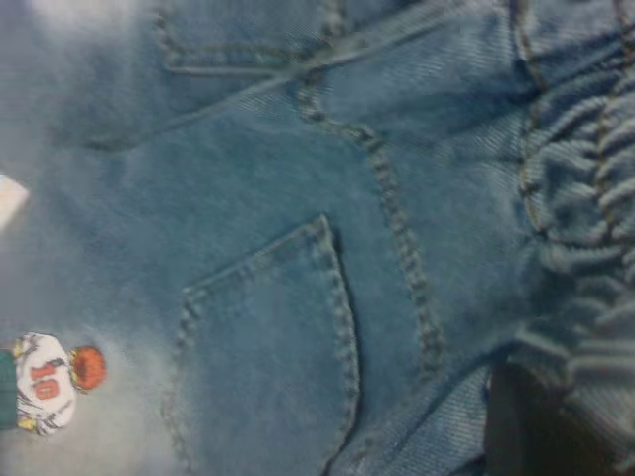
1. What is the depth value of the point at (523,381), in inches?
The camera is 4.5 in from the point at (523,381).
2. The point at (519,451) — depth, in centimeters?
About 9.4 cm from the camera.
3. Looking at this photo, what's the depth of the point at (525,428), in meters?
Maybe 0.097 m.
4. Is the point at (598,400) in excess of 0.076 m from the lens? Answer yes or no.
Yes.
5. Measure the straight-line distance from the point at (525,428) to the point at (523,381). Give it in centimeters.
It's about 1.8 cm.
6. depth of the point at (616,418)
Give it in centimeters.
It's roughly 10.9 cm from the lens.
